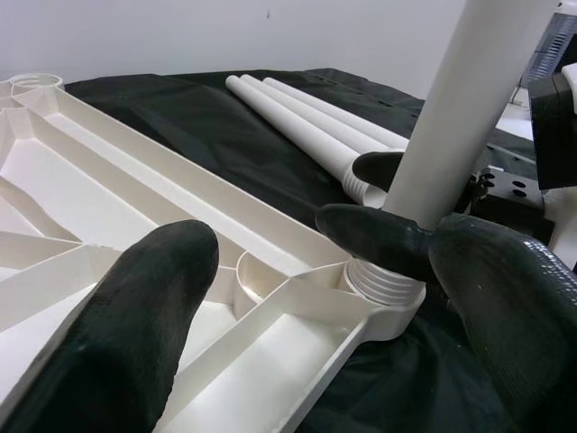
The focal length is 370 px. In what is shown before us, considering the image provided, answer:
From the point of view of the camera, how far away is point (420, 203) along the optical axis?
7.57 inches

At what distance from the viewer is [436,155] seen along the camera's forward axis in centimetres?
18.1

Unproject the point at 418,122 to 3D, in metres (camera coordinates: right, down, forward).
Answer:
(0.067, -0.048, 0.188)

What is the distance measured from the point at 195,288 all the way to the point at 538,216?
0.530ft

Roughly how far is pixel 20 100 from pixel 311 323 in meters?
0.36

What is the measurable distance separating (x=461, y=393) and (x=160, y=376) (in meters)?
0.19

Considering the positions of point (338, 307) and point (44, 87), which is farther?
point (44, 87)

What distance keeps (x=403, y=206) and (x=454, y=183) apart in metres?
0.03

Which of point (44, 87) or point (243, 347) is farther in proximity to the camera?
point (44, 87)

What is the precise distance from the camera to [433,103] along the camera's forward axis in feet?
0.59

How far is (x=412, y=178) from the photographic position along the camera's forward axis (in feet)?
0.63

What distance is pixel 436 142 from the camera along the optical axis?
0.18 meters

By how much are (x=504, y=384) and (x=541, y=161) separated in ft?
0.40

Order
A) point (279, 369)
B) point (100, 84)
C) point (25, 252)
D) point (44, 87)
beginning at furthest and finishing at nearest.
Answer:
point (100, 84) → point (44, 87) → point (25, 252) → point (279, 369)

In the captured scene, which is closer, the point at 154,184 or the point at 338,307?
the point at 338,307

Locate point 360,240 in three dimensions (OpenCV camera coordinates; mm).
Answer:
(36, 14, 191)

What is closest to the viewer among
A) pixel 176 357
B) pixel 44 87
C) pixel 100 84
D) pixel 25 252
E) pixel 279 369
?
pixel 176 357

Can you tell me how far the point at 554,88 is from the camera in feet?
0.47

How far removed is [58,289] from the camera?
0.20 metres

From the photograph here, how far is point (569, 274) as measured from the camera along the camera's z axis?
2.58 inches

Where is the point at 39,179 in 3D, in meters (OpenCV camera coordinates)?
(-0.208, -0.029, 0.292)

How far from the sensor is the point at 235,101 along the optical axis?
0.48 m

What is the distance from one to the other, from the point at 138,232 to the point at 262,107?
26.5cm
